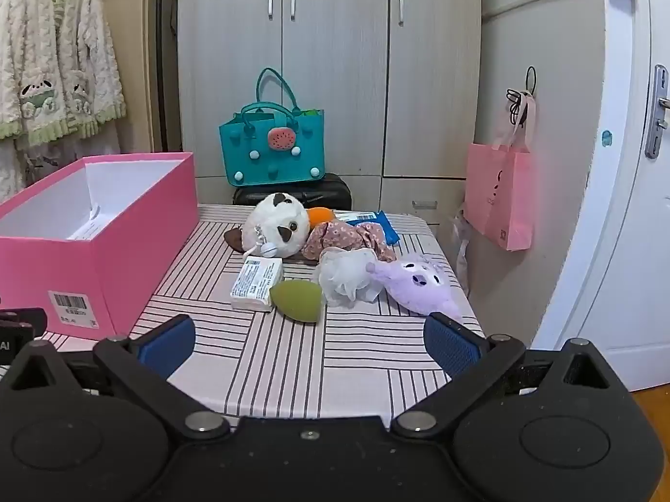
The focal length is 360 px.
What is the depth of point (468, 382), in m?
0.067
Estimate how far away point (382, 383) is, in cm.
27.6
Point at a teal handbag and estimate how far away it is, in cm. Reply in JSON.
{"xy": [274, 144], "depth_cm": 101.0}
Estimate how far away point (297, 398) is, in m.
0.261
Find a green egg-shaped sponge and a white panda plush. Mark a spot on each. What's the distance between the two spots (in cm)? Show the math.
Green egg-shaped sponge: at (298, 299), depth: about 33.8 cm
White panda plush: at (276, 226), depth: about 41.7 cm
Difference across the image: about 7.6 cm
Depth difference = 41.7 - 33.8 = 7.9 cm
Straight-line distance = sqrt(difference across the image^2 + depth difference^2) = sqrt(7.6^2 + 7.9^2) = 11.0 cm
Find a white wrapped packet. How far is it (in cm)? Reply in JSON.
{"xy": [257, 282], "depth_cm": 37.0}
